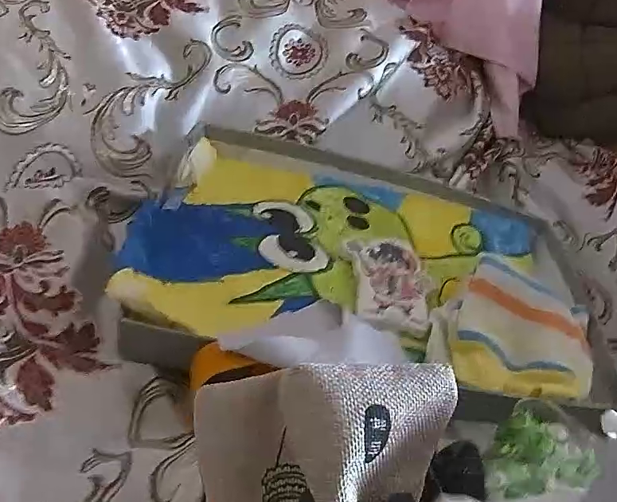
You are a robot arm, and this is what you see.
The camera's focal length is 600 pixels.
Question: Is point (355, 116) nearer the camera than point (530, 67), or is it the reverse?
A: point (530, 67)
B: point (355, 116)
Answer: B

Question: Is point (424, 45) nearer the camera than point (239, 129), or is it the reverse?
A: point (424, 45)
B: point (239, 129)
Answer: B

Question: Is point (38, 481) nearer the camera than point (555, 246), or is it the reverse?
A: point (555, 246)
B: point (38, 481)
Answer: B

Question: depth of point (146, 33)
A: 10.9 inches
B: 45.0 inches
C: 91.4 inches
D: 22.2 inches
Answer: D

